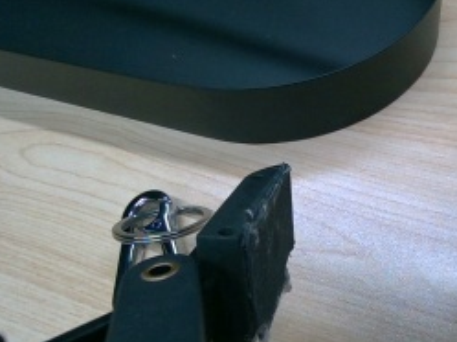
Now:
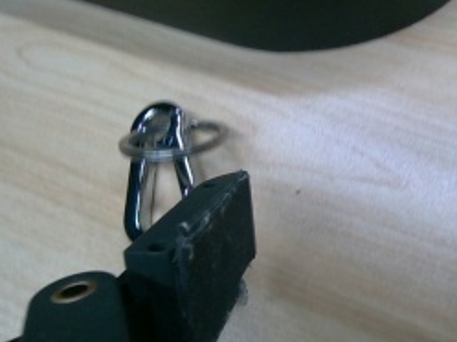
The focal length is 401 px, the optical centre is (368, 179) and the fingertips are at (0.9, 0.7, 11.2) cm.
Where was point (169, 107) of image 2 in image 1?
[159, 195]
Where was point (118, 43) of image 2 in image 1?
[113, 141]
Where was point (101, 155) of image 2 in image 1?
[93, 241]
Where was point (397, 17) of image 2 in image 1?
[357, 110]
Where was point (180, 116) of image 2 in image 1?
[168, 203]
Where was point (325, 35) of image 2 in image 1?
[297, 128]
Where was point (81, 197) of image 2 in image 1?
[72, 282]
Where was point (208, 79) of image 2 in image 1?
[193, 170]
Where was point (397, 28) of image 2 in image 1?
[358, 119]
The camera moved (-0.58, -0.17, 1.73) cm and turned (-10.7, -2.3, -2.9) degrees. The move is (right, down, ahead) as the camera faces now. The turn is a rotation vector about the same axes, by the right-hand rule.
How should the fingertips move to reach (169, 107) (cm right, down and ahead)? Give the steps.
In image 1: (159, 195)
Lens distortion: small
Without the rotation = (159, 195) rotated by (10.7, 2.3, 2.9) degrees = (178, 110)
Disparity in x = 178 − 169 = 9 px, too small to triangulate
Depth by eye ≈ 12.6 cm
Right of the camera = (x − centre x) × depth ÷ focal length = (169 − 368) × 12.6 ÷ 401 = -6.3 cm
Down from the camera = (y − centre y) × depth ÷ focal length = (107 − 179) × 12.6 ÷ 401 = -2.3 cm
From the fingertips = (right, down, depth) − fingertips = (-6.3, -2.3, 12.6) − (0.9, 0.7, 11.2) = (-7.2, -3.0, 1.4) cm
Between the fingers? no
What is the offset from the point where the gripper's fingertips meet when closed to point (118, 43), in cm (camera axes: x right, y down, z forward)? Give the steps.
In image 1: (113, 141)
Lens distortion: small
Without the rotation = (113, 141) rotated by (10.7, 2.3, 2.9) degrees = (130, 52)
Disparity in x = 130 − 118 = 12 px
Pixels from centre = 130 − 368 = -238 px
Depth = (focal length × move right − pixels from centre × move ahead) ÷ disparity = (401 × (-0.58) − (-238) × 1.73) ÷ 12 = (-232.58 − (-411.74)) ÷ 12 = 179.16 ÷ 12 = 14.9 cm
Right of the camera = (x − centre x) × depth ÷ focal length = (118 − 368) × 14.9 ÷ 401 = -9.3 cm
Down from the camera = (y − centre y) × depth ÷ focal length = (43 − 179) × 14.9 ÷ 401 = -5.1 cm
From the fingertips = (right, down, depth) − fingertips = (-9.3, -5.1, 14.9) − (0.9, 0.7, 11.2) = (-10.2, -5.8, 3.7) cm
Between the fingers? no
